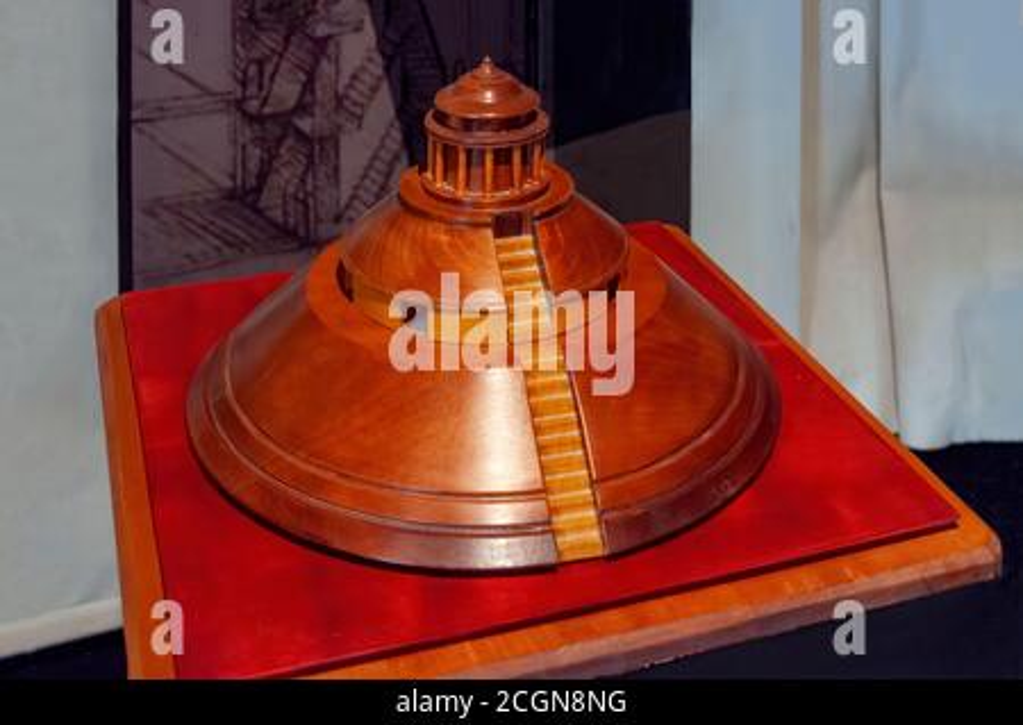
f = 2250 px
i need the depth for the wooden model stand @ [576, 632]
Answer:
~59.8 in.
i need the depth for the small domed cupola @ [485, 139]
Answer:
~64.3 in.
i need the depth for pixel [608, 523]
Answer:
~61.8 in.
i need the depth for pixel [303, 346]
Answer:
~65.2 in.
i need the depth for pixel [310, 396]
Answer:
~63.9 in.
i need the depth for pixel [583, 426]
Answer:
~62.4 in.
